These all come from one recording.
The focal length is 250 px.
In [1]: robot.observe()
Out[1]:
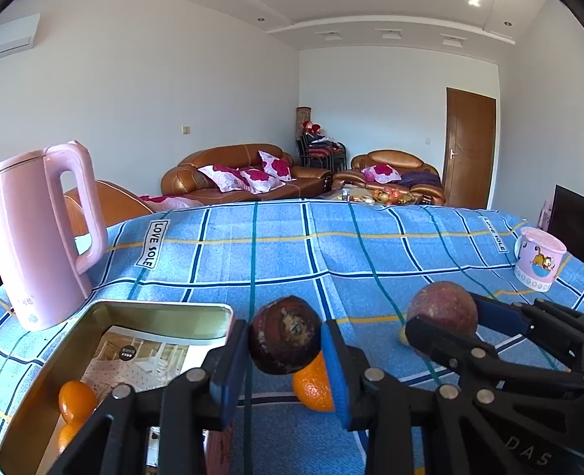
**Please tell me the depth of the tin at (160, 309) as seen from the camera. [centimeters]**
About 19 centimeters from the camera.

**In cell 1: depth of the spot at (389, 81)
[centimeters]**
344 centimeters, roughly.

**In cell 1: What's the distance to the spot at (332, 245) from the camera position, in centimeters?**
The camera is 35 centimeters from the spot at (332, 245).

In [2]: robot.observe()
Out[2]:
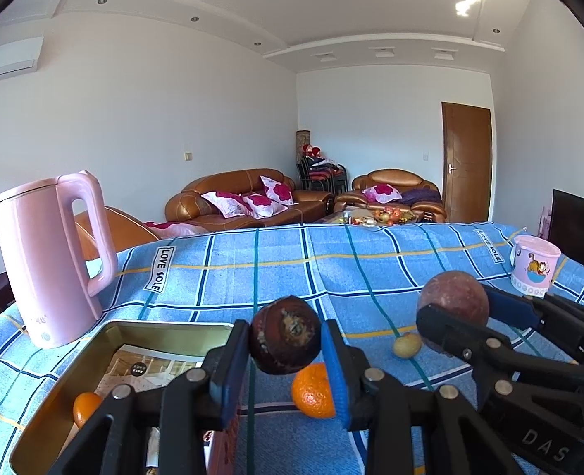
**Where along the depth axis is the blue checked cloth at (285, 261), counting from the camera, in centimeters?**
The camera is 38 centimeters from the blue checked cloth at (285, 261).

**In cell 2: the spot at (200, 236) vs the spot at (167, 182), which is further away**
I think the spot at (167, 182).

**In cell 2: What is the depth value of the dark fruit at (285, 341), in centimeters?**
That's 11 centimeters.

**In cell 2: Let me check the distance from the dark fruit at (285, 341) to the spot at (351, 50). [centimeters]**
Close to 430 centimeters.

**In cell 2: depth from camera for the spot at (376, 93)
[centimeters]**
The spot at (376, 93) sits about 370 centimeters away.

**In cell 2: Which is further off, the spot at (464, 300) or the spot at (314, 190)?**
The spot at (314, 190), by depth.

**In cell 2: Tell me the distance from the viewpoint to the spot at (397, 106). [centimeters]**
About 361 centimeters.

